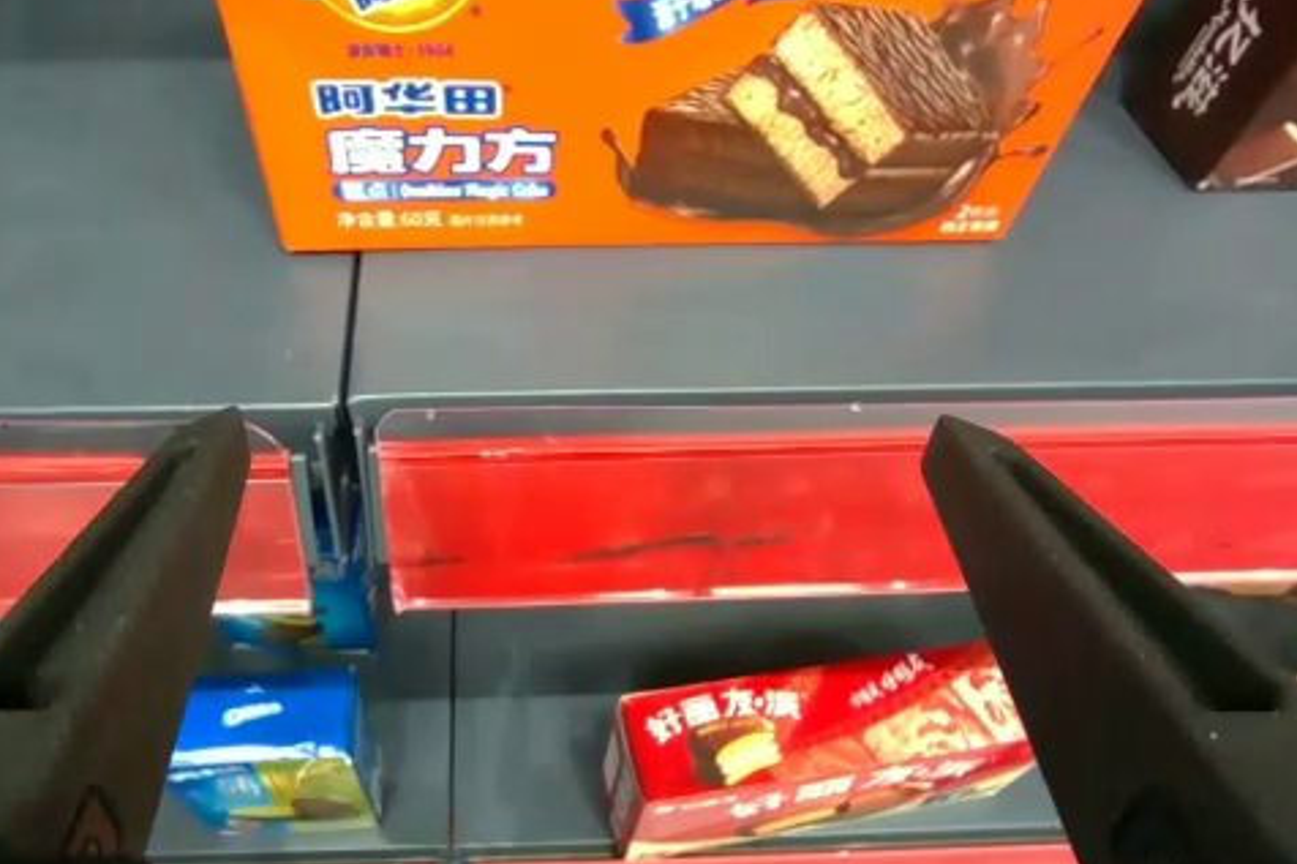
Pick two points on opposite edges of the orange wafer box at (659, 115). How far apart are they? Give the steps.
Actual size ≈ 17.6 cm
Opposite edges: (249, 115), (1074, 115)
Size in pixels = 1074 − 249 = 825 px
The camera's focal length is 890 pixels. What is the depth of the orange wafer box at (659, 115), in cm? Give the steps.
Depth = focal length × actual size / size in pixels = 890 × 17.6 / 825 = 19.0 cm
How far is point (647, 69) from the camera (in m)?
0.180
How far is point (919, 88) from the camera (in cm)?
18.5
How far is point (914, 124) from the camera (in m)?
0.192
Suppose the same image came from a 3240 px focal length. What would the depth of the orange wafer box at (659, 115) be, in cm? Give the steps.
Depth = focal length × actual size / size in pixels = 3240 × 17.6 / 825 = 69.1 cm
